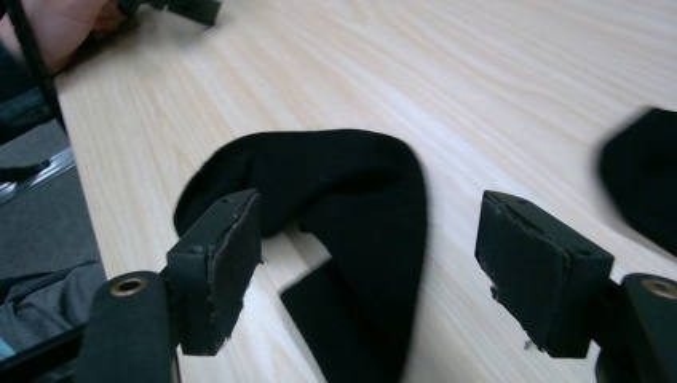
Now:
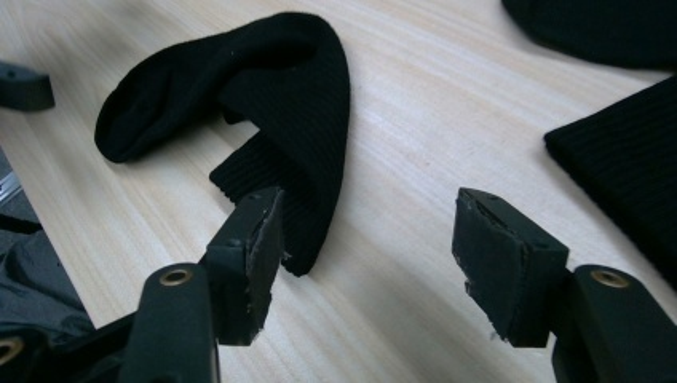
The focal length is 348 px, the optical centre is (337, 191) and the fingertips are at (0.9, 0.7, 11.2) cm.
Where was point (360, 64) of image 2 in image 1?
[439, 201]
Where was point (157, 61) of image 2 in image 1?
[242, 144]
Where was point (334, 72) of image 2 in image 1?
[413, 198]
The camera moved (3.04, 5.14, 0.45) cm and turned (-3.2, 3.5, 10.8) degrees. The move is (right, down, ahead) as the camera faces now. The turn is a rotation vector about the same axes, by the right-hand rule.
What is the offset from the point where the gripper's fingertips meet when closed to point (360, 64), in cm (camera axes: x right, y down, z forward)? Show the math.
Match in image 1: (439, 201)
Lens distortion: small
Corrected for the turn = (439, 201) rotated by (3.2, -3.5, -10.8) degrees = (415, 165)
Shift in y = 165 - 64 = 101 px
Pixels from centre = 165 - 191 = -26 px
Depth = (focal length · move down - pixels from centre · move ahead) / shift = (348 · 5.14 - (-26) · 0.45) / 101 = (1788.72 - (-11.7)) / 101 = 1800.42 / 101 = 17.8 cm
Right of the camera = (x - centre x) · depth / focal length = (360 - 337) · 17.8 / 348 = 1.2 cm
Down from the camera = (y - centre y) · depth / focal length = (64 - 191) · 17.8 / 348 = -6.5 cm
From the fingertips = (right, down, depth) - fingertips = (1.2, -6.5, 17.8) - (0.9, 0.7, 11.2) = (0.3, -7.2, 6.6) cm
Between the fingers? no
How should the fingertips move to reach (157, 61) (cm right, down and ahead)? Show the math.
Match in image 1: (242, 144)
Lens distortion: small
Corrected for the turn = (242, 144) rotated by (3.2, -3.5, -10.8) degrees = (209, 144)
Shift in y = 144 - 61 = 83 px
Pixels from centre = 144 - 191 = -47 px
Depth = (focal length · move down - pixels from centre · move ahead) / shift = (348 · 5.14 - (-47) · 0.45) / 83 = (1788.72 - (-21.15)) / 83 = 1809.87 / 83 = 21.8 cm
Right of the camera = (x - centre x) · depth / focal length = (157 - 337) · 21.8 / 348 = -11.3 cm
Down from the camera = (y - centre y) · depth / focal length = (61 - 191) · 21.8 / 348 = -8.1 cm
From the fingertips = (right, down, depth) - fingertips = (-11.3, -8.1, 21.8) - (0.9, 0.7, 11.2) = (-12.2, -8.8, 10.6) cm
Between the fingers? no
